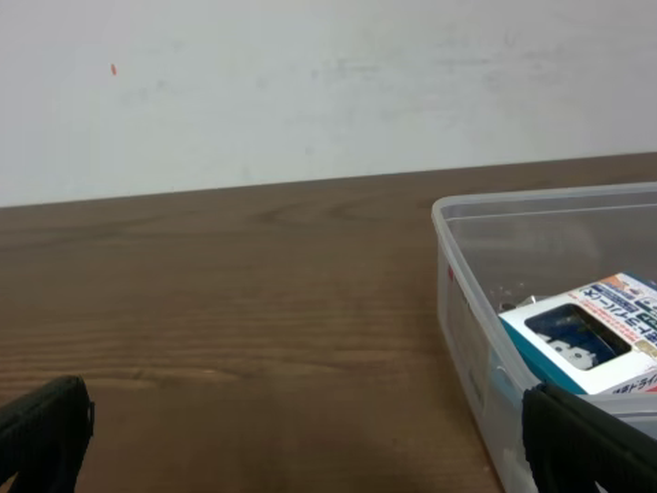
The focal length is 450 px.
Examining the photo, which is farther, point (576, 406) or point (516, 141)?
point (516, 141)

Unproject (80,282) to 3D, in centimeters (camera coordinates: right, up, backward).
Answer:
(-25.2, -3.7, -43.7)

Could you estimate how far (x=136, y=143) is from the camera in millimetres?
574

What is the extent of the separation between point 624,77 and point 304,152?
422 mm

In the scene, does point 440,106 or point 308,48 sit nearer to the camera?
point 308,48

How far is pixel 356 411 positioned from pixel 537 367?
0.376ft

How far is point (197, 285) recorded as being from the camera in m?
0.423

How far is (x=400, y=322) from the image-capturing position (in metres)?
0.366

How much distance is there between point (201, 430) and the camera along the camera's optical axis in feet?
0.934

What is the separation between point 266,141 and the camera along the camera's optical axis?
0.586m

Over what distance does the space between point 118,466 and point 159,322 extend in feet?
0.442

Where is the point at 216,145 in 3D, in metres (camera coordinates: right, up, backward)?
(-0.149, 0.134, -0.584)

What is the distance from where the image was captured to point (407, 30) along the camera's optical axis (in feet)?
1.735

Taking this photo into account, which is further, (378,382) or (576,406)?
(378,382)

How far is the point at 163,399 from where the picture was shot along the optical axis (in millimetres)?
307

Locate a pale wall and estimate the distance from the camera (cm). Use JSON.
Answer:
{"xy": [277, 82], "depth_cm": 54.8}

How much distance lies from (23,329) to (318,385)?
27.1 cm

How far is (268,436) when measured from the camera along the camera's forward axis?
0.918ft
